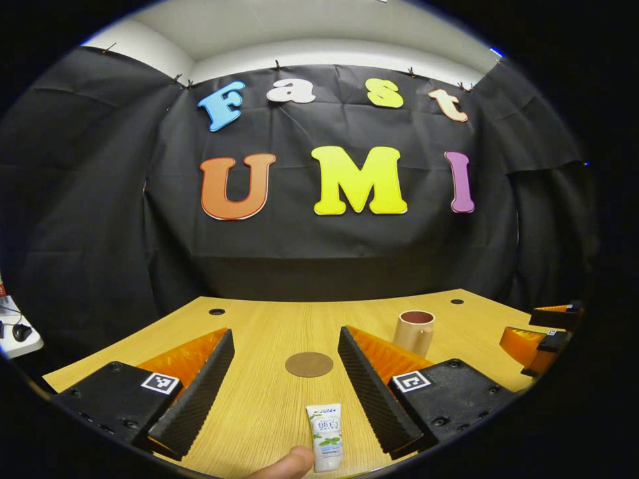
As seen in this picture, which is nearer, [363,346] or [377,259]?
[363,346]

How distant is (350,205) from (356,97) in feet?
2.075

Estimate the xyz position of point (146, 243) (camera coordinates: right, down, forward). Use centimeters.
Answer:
(-64.0, 1.6, 58.9)

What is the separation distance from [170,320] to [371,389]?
0.587 m

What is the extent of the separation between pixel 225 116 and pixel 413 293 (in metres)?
1.181

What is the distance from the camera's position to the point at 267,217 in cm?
72.6

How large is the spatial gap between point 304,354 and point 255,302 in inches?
14.64

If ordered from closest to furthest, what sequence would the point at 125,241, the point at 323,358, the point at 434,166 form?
the point at 323,358 → the point at 125,241 → the point at 434,166

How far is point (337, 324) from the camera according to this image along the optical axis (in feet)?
1.731

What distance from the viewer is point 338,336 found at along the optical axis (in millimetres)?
457

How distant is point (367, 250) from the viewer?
0.748 meters

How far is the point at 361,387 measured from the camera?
0.090m

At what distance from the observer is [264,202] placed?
2.386 feet

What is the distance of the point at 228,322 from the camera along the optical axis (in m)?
0.491

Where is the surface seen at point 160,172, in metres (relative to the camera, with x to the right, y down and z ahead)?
(-0.615, -0.311, 0.619)

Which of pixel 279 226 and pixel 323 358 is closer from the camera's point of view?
pixel 323 358

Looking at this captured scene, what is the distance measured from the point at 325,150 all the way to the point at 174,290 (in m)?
0.860

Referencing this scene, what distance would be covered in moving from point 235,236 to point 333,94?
0.866 metres

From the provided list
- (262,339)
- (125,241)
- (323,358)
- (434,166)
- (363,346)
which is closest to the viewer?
(363,346)

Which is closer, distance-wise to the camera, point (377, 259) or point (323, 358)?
point (323, 358)

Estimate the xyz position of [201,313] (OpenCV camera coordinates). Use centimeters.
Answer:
(-34.6, 25.4, 52.0)

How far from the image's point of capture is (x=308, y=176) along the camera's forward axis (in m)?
0.752

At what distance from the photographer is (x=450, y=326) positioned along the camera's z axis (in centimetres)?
44.4
